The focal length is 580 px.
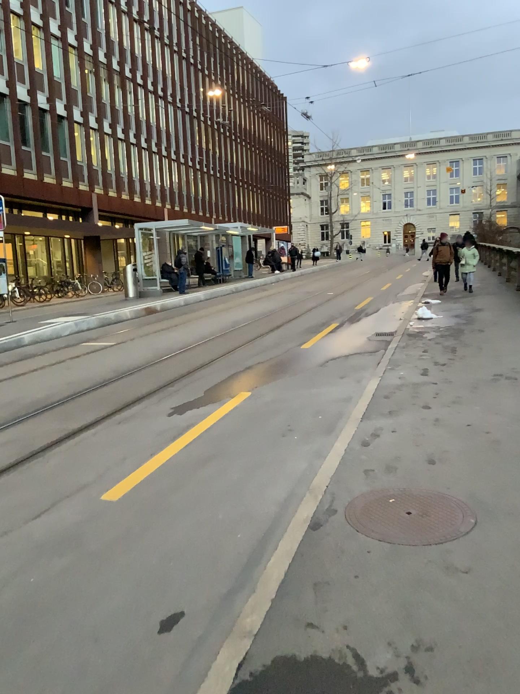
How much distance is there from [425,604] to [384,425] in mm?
2509

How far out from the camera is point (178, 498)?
4055mm

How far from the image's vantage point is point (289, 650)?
231 centimetres

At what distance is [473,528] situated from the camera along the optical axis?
123 inches

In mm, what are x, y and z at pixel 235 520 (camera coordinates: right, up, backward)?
(-147, -1146, -3654)

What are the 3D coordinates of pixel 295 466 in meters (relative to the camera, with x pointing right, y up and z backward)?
(0.28, -0.98, -4.45)

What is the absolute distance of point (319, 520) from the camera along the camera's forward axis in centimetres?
340

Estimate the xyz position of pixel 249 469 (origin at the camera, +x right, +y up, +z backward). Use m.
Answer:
(-0.08, -1.01, -4.50)

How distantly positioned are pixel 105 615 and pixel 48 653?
12.3 inches

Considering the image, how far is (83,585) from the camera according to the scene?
3.03 metres

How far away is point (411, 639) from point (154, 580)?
1.37m

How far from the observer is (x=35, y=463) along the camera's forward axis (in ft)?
15.9

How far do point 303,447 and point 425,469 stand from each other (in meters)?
1.15

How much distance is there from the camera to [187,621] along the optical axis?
2.67 metres

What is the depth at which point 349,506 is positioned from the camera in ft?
11.6

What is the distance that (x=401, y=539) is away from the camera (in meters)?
3.09
